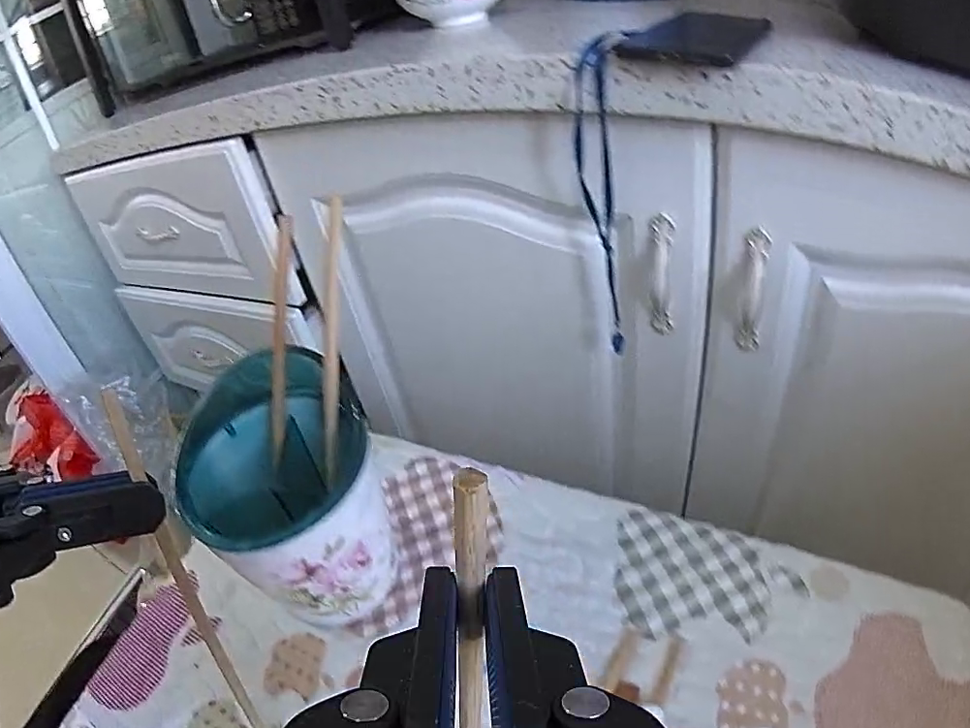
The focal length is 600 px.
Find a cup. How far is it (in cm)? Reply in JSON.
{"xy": [307, 541], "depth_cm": 29.4}
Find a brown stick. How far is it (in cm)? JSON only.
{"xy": [286, 226], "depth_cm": 31.5}
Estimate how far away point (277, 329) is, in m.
0.335
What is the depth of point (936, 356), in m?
0.342
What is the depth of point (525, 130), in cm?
39.7
